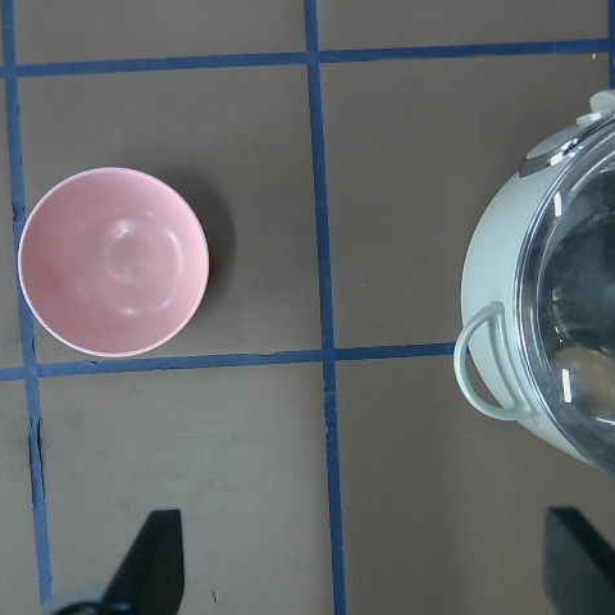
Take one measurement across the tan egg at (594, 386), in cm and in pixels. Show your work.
True size: about 5.3 cm
Endpoints: (579, 346), (606, 416)
Size in the image = sqrt((606 - 579)^2 + (416 - 346)^2) = 75 px
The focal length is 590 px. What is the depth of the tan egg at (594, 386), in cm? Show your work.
Distance = focal length * true size / size in the image = 590 * 5.3 / 75 = 41.7 cm
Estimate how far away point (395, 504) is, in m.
0.49
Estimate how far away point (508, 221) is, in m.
0.40
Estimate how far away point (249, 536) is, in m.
0.48
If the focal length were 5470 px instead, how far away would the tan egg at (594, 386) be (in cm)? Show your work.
Distance = focal length * true size / size in the image = 5470 * 5.3 / 75 = 386.5 cm
